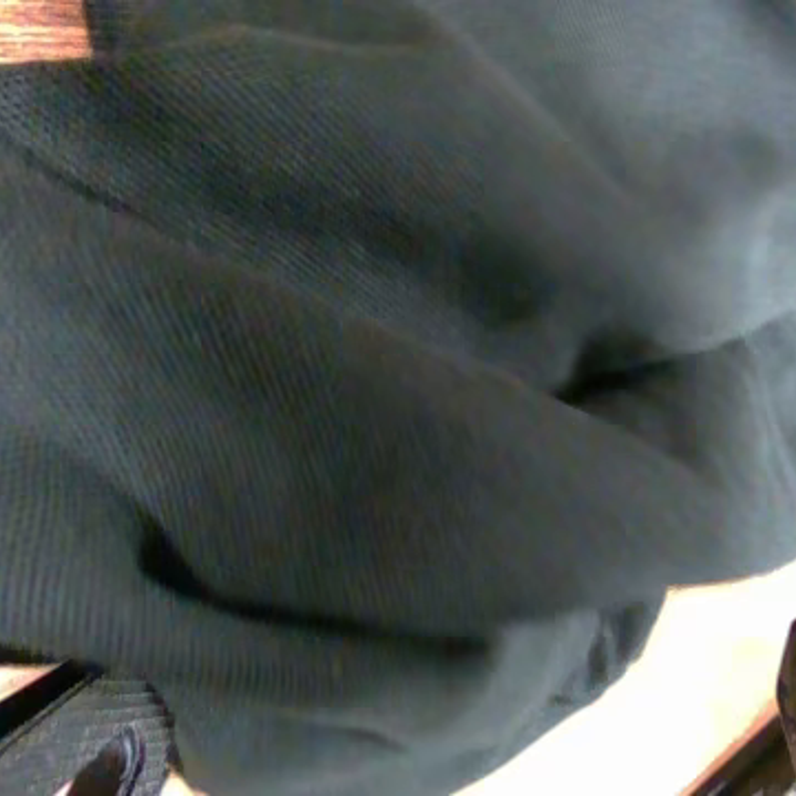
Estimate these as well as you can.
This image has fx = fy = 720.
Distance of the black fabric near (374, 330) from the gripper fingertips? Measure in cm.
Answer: 4.5 centimeters.
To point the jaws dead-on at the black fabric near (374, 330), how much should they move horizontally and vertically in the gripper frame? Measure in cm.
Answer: 1.2 centimeters left and 4.2 centimeters up.
